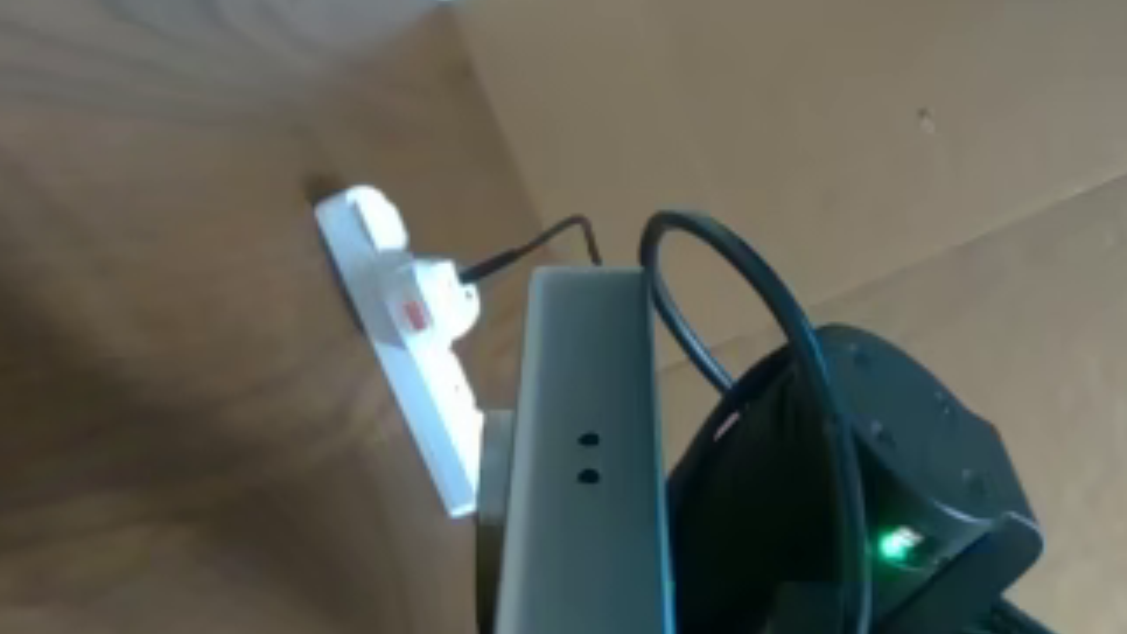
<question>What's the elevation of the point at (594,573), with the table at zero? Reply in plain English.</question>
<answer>Relative to the table, the height of the point at (594,573) is 27.5 cm.</answer>
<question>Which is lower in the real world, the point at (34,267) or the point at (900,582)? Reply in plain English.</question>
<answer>The one that's lower is the point at (34,267).</answer>
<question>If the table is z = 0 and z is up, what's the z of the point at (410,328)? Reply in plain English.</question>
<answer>The point at (410,328) is 3.2 cm above the table.</answer>
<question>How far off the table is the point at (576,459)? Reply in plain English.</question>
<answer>The point at (576,459) is 27.4 cm above the table.</answer>
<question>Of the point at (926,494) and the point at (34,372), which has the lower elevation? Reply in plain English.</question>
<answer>The one that's lower is the point at (34,372).</answer>
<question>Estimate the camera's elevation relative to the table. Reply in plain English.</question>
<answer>The camera is 30.5 cm above the table.</answer>
